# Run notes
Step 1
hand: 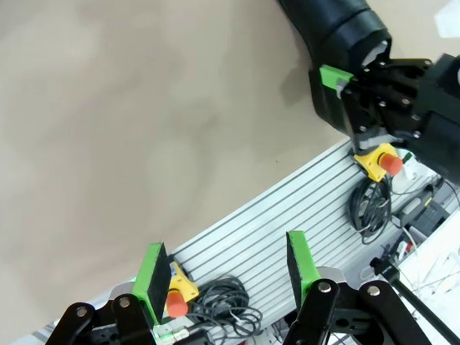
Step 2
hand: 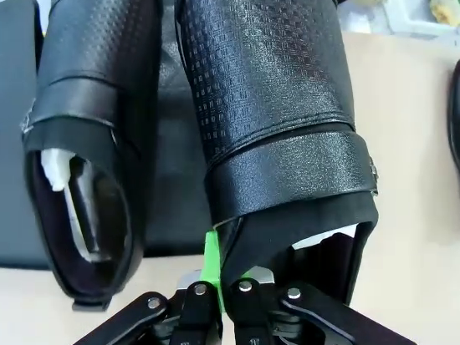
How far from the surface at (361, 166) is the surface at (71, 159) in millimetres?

167 mm

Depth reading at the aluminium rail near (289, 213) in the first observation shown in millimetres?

614 mm

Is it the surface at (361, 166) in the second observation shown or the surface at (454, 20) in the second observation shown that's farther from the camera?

the surface at (454, 20) in the second observation shown

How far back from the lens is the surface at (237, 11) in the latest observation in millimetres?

102 mm

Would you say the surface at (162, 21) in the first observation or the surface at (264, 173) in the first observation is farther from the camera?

the surface at (264, 173) in the first observation

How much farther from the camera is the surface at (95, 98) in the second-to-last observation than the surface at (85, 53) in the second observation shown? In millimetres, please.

119 mm

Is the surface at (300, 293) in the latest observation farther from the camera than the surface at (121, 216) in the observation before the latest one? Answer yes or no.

no

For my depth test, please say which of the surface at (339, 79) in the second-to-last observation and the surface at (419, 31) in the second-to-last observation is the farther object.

the surface at (419, 31) in the second-to-last observation

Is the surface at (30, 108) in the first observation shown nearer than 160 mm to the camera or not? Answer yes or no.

no

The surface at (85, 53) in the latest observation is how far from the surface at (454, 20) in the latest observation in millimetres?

1802 mm

